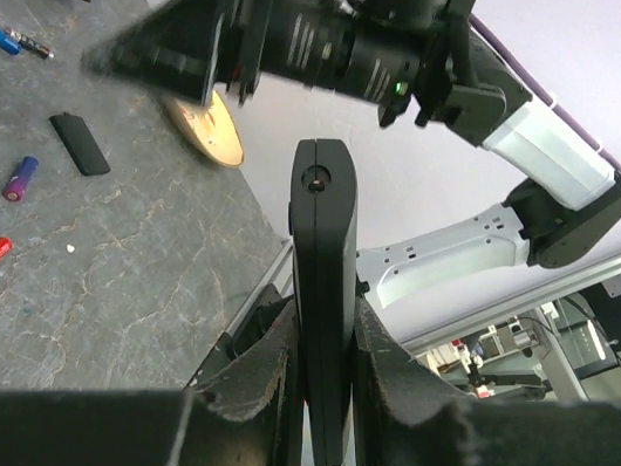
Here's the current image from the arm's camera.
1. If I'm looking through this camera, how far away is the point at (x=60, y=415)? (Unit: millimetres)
34
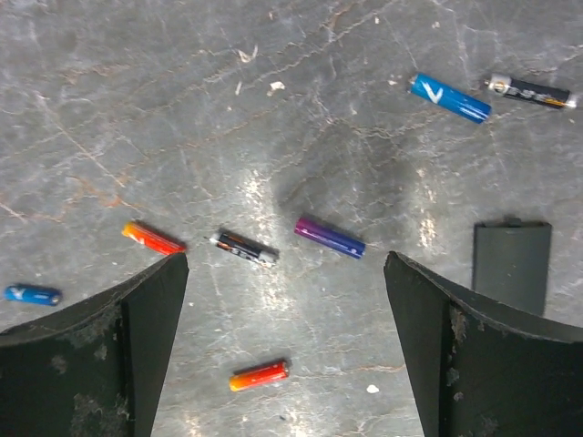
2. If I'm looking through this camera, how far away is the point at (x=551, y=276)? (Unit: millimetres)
199
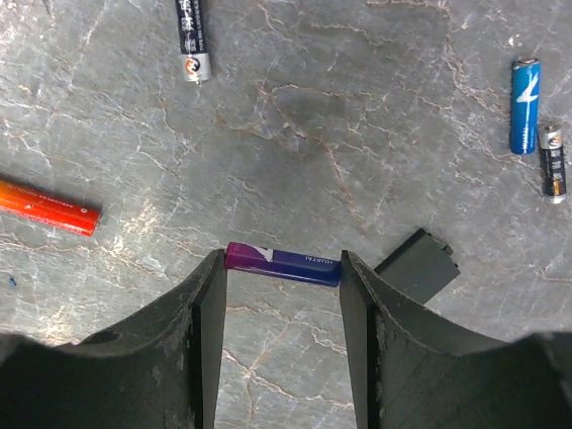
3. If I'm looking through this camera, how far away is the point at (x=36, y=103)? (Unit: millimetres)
139
